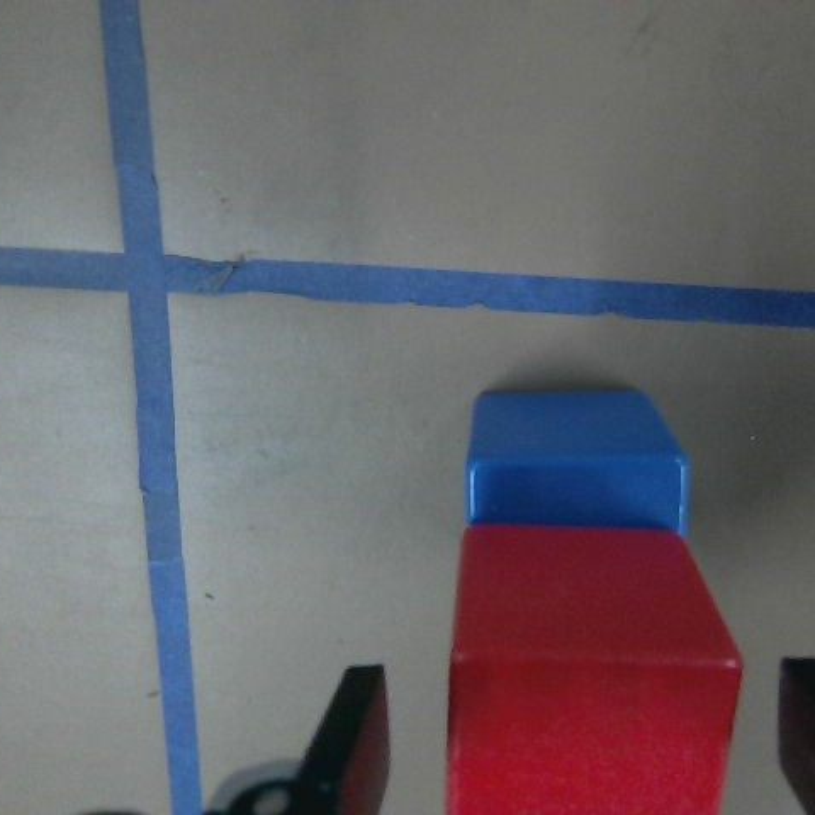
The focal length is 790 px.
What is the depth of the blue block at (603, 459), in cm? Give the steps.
Real size ≈ 4.8 cm
Edge pixels: (469, 453), (688, 464)
Apparent size = √((688 − 469)² + (464 − 453)²) = 219 px
Depth = focal length × real size ÷ apparent size = 790 × 4.8 ÷ 219 = 17.3 cm
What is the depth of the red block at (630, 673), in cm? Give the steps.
Real size ≈ 4.9 cm
Edge pixels: (450, 669), (739, 676)
Apparent size = √((739 − 450)² + (676 − 669)²) = 289 px
Depth = focal length × real size ÷ apparent size = 790 × 4.9 ÷ 289 = 13.4 cm
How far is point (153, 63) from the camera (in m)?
0.188
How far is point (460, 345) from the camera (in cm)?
21.1
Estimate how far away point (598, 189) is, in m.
0.200
